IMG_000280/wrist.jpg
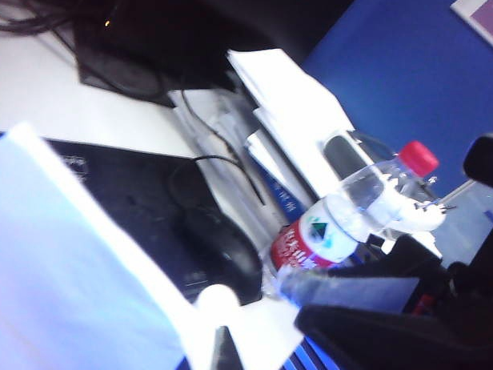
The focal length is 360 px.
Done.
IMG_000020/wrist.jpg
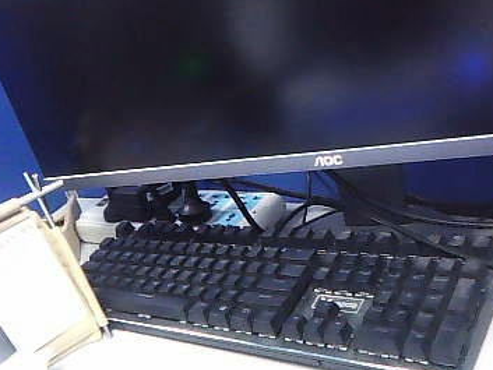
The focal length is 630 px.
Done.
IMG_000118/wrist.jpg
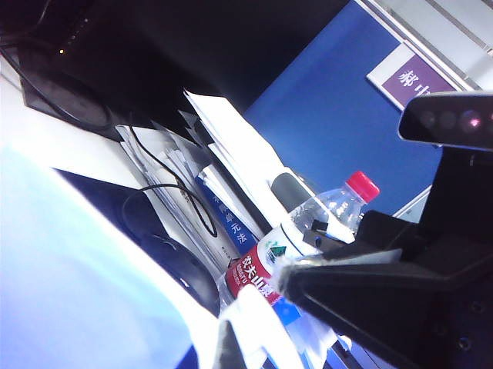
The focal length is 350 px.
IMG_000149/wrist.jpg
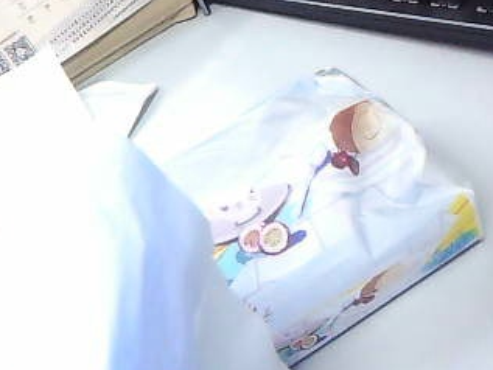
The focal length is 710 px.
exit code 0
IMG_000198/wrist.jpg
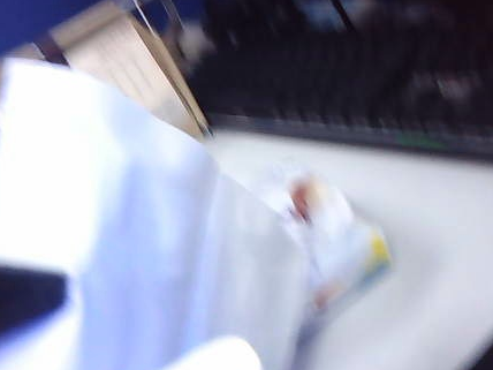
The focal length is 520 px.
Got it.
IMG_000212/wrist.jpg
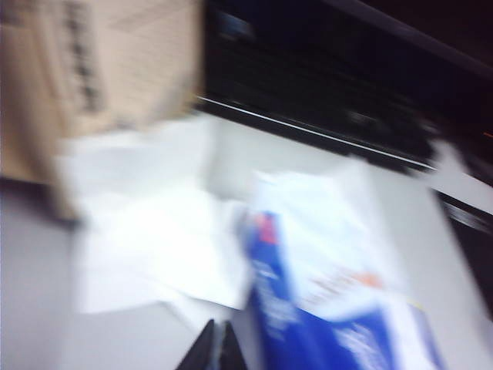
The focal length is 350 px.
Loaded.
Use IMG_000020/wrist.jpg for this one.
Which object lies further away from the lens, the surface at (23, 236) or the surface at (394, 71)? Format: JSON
{"estimate": "surface at (23, 236)"}
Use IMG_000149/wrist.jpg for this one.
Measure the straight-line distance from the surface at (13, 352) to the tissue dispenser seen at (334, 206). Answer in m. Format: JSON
{"estimate_m": 0.160}
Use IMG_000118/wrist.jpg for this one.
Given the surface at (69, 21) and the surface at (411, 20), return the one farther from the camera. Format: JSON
{"estimate": "surface at (411, 20)"}
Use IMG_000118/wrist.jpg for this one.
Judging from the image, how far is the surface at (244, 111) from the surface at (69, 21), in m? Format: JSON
{"estimate_m": 0.345}
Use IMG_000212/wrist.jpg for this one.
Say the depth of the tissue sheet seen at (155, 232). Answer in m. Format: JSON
{"estimate_m": 0.237}
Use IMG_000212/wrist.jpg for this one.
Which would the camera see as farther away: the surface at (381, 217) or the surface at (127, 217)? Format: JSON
{"estimate": "surface at (381, 217)"}
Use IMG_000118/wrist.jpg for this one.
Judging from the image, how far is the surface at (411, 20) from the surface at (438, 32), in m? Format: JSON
{"estimate_m": 0.055}
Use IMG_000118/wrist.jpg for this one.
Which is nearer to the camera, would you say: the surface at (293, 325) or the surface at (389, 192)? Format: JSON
{"estimate": "surface at (293, 325)"}
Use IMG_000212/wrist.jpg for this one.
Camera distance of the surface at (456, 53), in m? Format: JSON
{"estimate_m": 0.501}
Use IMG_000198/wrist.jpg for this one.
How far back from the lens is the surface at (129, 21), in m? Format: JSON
{"estimate_m": 0.522}
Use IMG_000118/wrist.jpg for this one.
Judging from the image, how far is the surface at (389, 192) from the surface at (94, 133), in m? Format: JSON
{"estimate_m": 0.495}
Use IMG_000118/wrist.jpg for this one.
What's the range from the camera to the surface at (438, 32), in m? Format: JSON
{"estimate_m": 0.642}
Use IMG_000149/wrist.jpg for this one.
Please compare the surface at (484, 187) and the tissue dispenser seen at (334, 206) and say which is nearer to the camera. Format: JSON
{"estimate": "tissue dispenser seen at (334, 206)"}
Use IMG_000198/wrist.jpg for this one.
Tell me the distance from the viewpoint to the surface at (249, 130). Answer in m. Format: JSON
{"estimate_m": 0.526}
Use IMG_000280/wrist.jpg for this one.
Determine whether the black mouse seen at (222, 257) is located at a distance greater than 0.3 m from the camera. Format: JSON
{"estimate": true}
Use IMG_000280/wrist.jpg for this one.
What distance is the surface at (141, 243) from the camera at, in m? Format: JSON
{"estimate_m": 0.346}
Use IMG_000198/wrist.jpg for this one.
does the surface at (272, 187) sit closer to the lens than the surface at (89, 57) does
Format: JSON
{"estimate": true}
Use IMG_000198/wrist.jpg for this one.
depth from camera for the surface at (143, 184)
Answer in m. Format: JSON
{"estimate_m": 0.159}
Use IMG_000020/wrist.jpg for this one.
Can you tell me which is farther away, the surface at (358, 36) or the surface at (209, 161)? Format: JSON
{"estimate": "surface at (209, 161)"}
